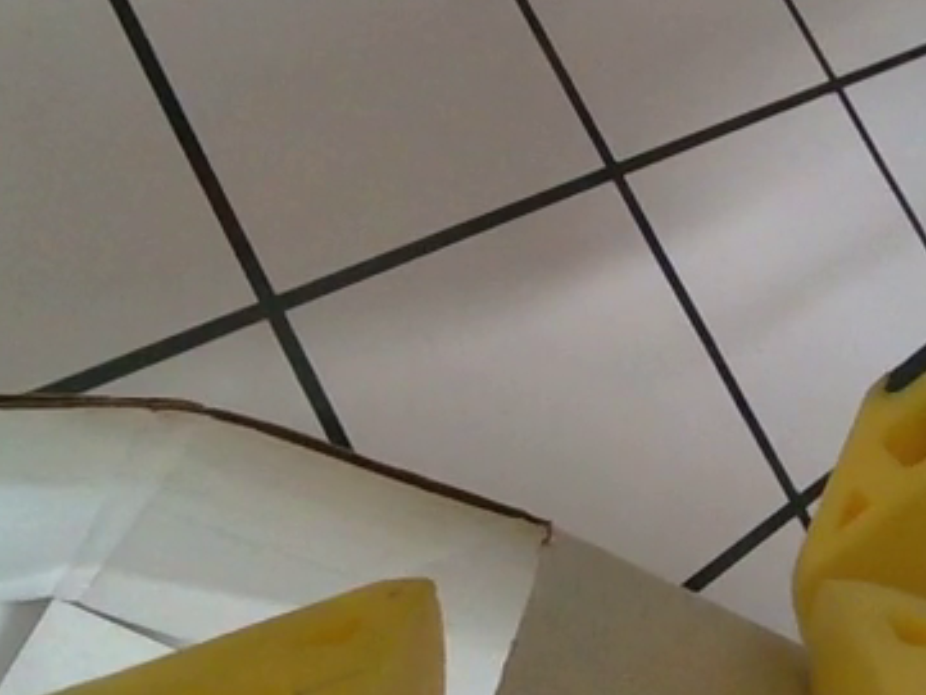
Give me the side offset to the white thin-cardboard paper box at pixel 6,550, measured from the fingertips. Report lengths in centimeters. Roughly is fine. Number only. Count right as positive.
-11
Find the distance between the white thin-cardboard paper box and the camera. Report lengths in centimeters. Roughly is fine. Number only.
17
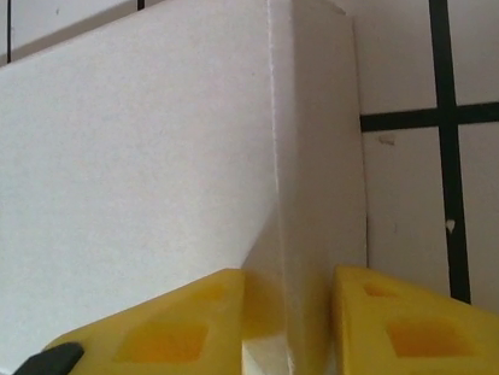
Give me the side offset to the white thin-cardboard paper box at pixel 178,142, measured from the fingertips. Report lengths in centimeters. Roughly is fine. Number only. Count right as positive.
-3
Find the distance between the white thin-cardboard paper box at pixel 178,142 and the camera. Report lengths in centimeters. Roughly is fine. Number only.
13
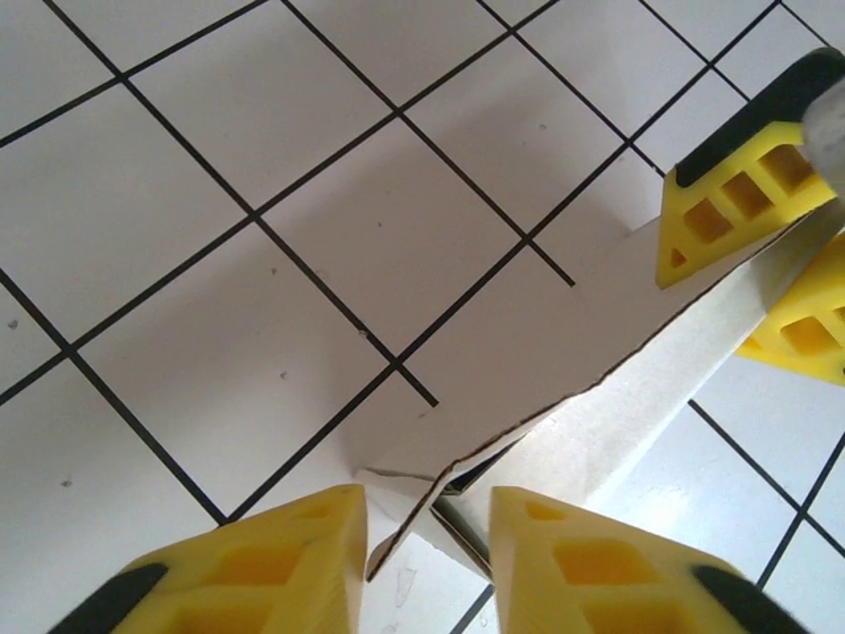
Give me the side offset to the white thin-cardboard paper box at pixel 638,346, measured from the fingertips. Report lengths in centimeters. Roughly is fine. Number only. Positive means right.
5
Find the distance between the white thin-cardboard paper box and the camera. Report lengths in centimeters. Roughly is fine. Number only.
11
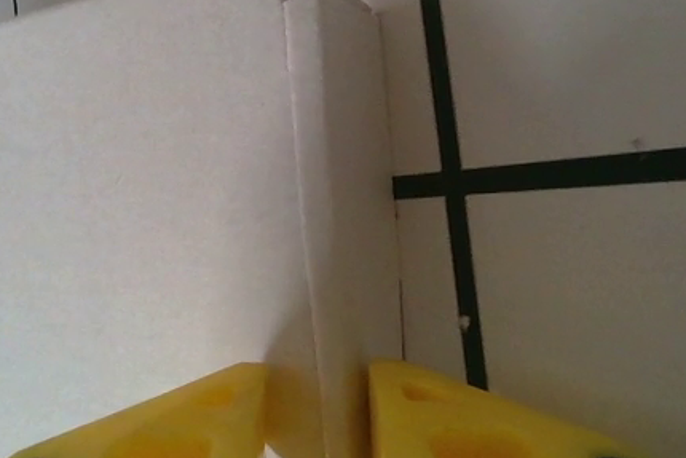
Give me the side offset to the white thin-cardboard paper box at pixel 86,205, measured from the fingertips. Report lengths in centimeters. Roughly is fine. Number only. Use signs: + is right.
-4
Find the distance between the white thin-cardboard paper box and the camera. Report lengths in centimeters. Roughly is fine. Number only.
11
